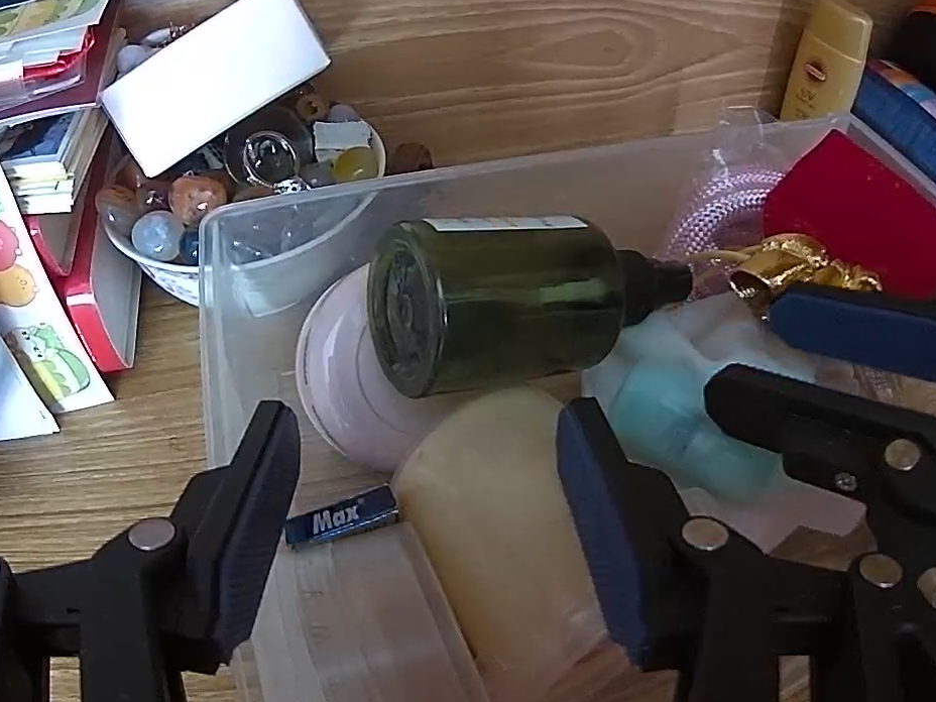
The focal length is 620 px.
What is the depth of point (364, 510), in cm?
12.5
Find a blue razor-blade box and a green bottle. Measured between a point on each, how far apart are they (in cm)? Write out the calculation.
Blue razor-blade box: pixel (371, 510), depth ≈ 12.4 cm
Green bottle: pixel (472, 301), depth ≈ 13.1 cm
Offset in the image plane ≈ 5.0 cm
Depth offset = 13.1 - 12.4 = 0.7 cm
Total distance = √(offset in the image plane² + depth offset²) = √(5.0² + 0.7²) = 5.0 cm
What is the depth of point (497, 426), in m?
0.138
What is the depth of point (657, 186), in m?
0.200
